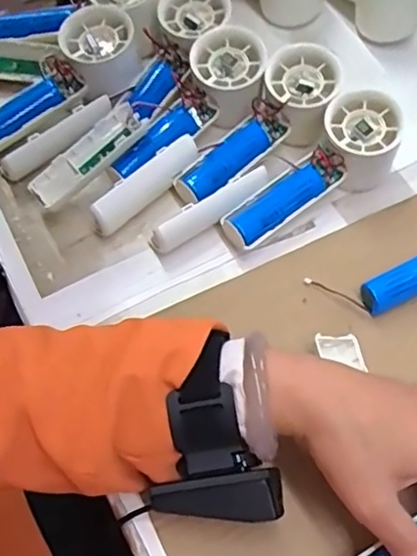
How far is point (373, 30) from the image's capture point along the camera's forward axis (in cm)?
54.0

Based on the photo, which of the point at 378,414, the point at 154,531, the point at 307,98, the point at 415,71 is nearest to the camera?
the point at 378,414

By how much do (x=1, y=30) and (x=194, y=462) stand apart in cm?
40.3

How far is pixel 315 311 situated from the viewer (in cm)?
41.7

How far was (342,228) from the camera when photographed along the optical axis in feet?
1.490

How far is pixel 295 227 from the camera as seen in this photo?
1.482 ft

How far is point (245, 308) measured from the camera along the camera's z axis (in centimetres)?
41.7

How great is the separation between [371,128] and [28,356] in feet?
0.943

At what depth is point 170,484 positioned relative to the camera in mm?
328

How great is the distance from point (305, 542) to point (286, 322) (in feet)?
0.469

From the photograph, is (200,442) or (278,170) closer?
(200,442)

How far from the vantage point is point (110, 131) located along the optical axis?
45.6 centimetres

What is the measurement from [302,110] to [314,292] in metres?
0.136

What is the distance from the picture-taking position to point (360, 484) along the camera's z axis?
0.964 feet

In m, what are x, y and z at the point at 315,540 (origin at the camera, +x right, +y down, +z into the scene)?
(0.063, 0.155, 0.344)

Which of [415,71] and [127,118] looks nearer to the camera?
[127,118]

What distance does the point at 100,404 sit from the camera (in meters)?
0.304

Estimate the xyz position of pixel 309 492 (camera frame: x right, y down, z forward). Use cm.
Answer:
(6.3, 13.3, 36.3)

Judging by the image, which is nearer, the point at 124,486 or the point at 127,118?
the point at 124,486

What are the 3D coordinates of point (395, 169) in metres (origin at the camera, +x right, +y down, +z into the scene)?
(0.147, -0.085, 0.473)

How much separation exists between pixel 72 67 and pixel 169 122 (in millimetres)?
86

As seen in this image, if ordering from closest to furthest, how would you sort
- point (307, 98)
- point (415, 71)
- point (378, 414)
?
point (378, 414), point (307, 98), point (415, 71)

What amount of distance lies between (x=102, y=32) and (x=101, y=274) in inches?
7.58
